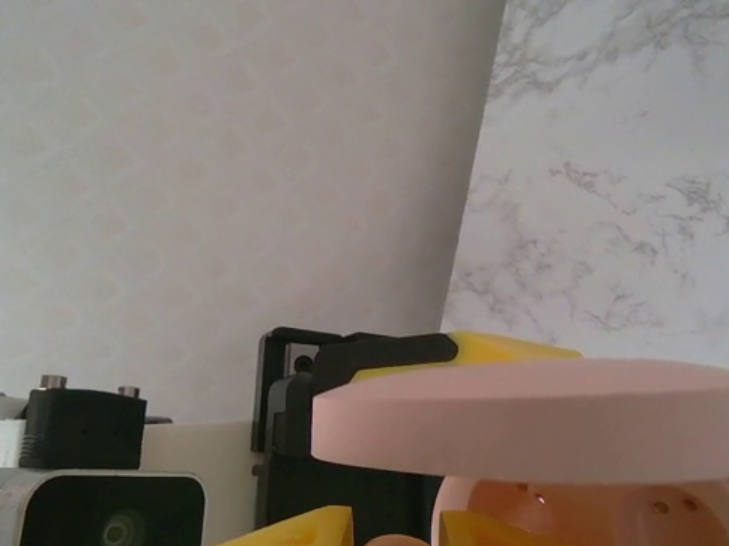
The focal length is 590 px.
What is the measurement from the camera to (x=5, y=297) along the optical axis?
589 millimetres

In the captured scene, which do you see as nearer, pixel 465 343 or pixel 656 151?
pixel 465 343

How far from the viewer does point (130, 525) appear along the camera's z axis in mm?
115

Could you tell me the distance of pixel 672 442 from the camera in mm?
48

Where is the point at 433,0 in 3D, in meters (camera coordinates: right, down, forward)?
(0.082, -0.319, 0.700)

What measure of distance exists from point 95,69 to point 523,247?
0.451 meters

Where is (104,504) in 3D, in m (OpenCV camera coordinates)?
(-0.049, 0.044, 0.111)

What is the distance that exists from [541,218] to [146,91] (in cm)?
41.1

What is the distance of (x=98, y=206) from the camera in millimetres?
606

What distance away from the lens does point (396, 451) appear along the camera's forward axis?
6.0 cm

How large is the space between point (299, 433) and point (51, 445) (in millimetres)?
51

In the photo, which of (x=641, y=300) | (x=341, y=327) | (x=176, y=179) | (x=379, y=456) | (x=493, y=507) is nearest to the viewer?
(x=379, y=456)

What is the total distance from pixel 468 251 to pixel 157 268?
13.48 inches

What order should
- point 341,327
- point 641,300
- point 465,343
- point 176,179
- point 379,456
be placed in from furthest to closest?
point 341,327 > point 176,179 > point 641,300 > point 465,343 > point 379,456

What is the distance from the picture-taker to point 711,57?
0.409 metres

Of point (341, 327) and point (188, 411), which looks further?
point (341, 327)

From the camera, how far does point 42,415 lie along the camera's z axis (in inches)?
4.70

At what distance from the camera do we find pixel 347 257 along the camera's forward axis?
0.718m

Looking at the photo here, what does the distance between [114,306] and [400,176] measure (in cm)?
35.5

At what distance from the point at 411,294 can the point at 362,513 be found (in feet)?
2.008

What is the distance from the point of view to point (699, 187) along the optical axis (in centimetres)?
40.6

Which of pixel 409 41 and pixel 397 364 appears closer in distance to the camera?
pixel 397 364

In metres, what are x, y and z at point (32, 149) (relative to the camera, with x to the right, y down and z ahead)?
(-0.314, -0.116, 0.576)
